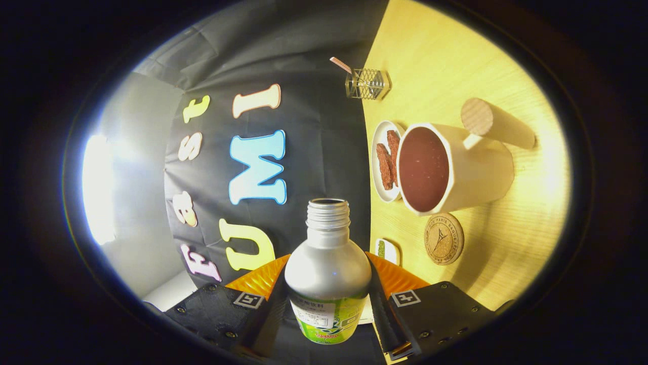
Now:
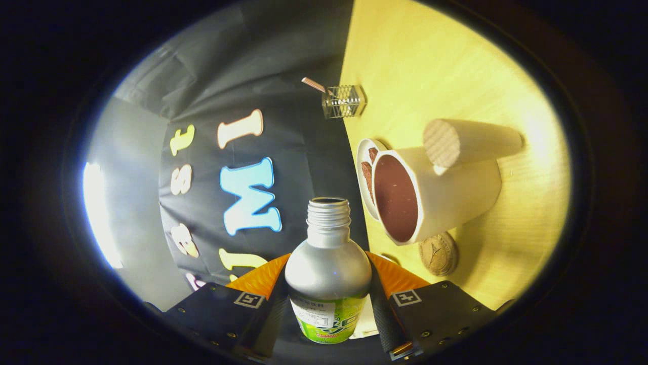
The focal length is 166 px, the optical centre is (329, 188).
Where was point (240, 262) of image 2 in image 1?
[238, 234]
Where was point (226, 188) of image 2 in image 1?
[235, 157]
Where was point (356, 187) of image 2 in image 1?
[366, 169]
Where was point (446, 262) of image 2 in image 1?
[450, 250]
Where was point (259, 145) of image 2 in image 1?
[275, 117]
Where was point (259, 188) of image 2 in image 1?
[269, 159]
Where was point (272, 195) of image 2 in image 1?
[281, 167]
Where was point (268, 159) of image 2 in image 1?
[281, 131]
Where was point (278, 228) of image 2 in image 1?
[283, 200]
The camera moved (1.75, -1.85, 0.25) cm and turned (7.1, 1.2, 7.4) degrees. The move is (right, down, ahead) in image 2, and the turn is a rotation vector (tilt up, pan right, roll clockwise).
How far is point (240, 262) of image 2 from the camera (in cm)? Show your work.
In image 1: (238, 234)
Lens distortion: too large to triangulate
Estimated depth ~ 62.2 cm
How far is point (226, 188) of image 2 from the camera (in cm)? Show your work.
In image 1: (235, 157)
Lens distortion: too large to triangulate
Estimated depth ~ 66.5 cm
